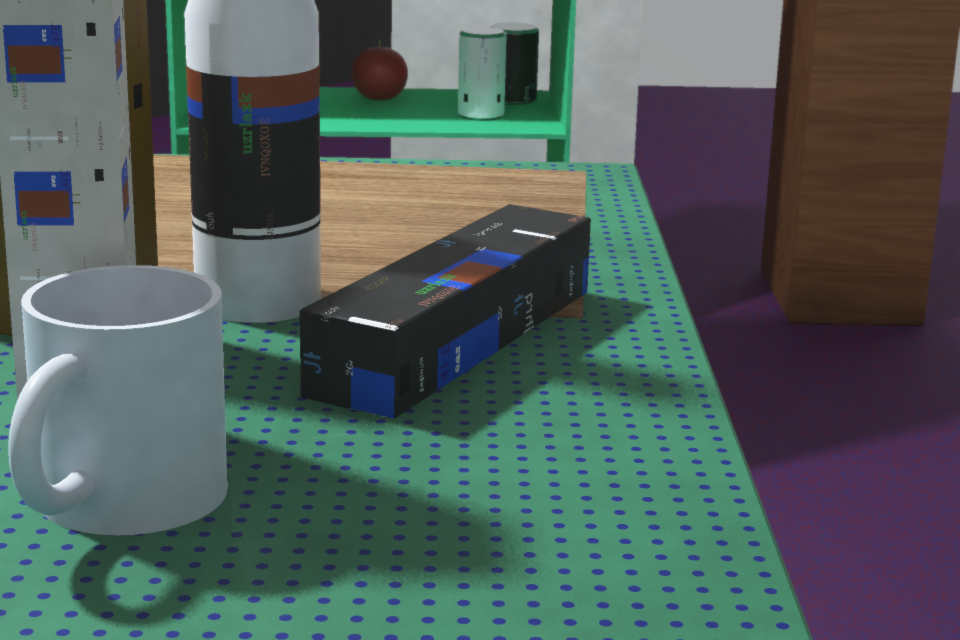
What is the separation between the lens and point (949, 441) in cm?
279.7

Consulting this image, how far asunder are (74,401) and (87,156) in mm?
100

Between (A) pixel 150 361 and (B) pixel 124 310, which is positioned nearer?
(A) pixel 150 361

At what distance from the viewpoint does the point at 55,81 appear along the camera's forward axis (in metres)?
0.60

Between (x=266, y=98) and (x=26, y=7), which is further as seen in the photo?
(x=266, y=98)

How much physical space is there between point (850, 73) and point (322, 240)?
241.8cm

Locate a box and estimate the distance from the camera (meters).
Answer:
(441, 309), 0.694 meters

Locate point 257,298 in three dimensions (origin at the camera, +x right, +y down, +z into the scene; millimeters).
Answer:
(-102, -10, 775)

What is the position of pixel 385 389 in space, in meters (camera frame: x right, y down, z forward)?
(-0.038, 0.028, 0.673)

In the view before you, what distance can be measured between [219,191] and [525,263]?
14.2 cm

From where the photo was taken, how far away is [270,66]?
2.430 feet

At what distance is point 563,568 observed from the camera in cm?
56.2

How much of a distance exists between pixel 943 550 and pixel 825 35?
1.11 meters

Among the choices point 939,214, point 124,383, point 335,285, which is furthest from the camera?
point 939,214

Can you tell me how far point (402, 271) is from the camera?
0.73 m

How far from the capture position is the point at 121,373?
0.56 m

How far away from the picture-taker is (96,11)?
594 millimetres

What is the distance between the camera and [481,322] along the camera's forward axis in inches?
28.73
